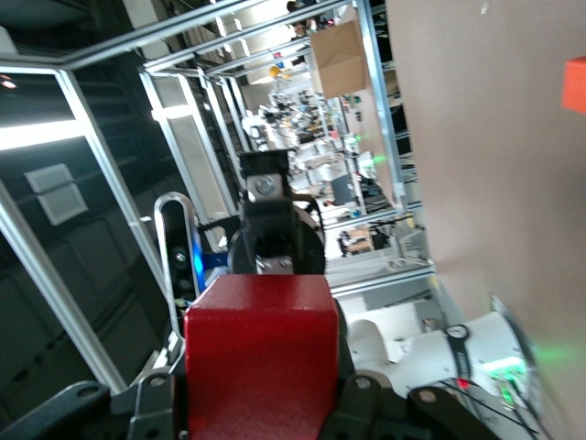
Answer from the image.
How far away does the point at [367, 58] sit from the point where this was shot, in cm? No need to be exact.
186
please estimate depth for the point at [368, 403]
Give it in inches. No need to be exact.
4
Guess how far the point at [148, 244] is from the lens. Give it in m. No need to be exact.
1.53
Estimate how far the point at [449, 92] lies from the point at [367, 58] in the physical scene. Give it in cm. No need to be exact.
116
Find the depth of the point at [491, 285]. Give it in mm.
883
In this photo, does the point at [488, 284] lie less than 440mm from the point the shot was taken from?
no
